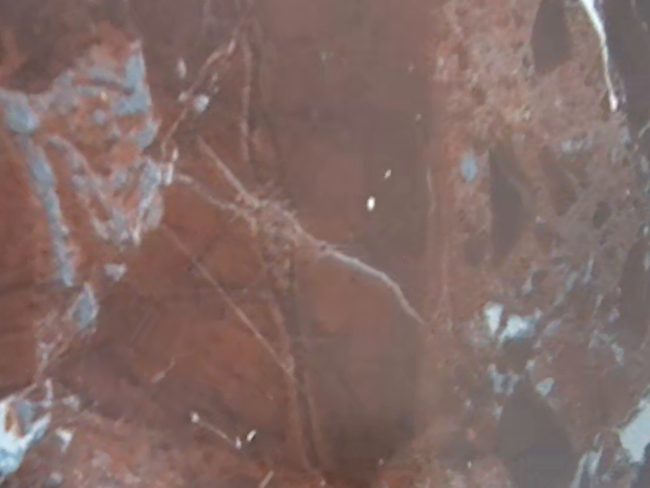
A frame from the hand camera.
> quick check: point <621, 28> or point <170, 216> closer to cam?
point <170, 216>
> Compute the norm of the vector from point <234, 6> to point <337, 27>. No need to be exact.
22 mm
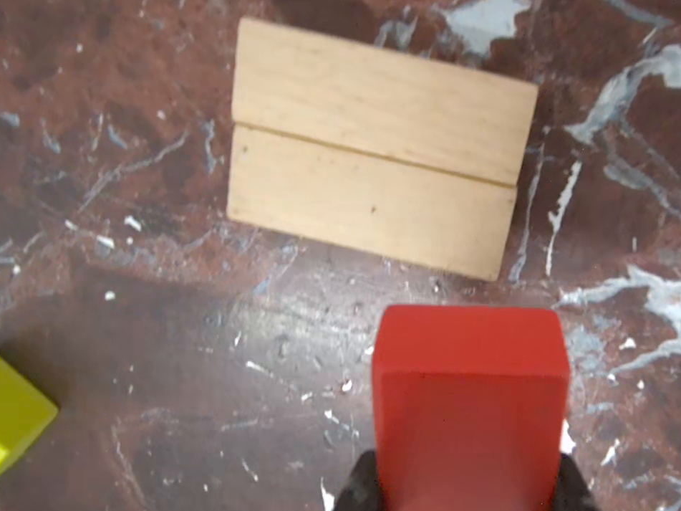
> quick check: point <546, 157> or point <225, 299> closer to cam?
point <546, 157>
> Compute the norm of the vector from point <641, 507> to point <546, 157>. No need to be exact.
116 mm
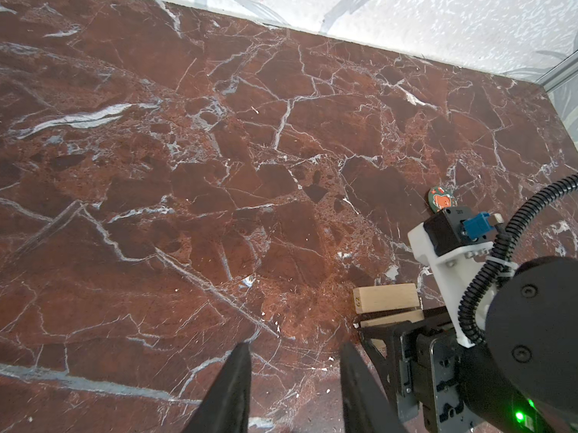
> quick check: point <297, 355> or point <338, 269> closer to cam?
point <297, 355>
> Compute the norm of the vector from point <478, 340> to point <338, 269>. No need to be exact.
145 mm
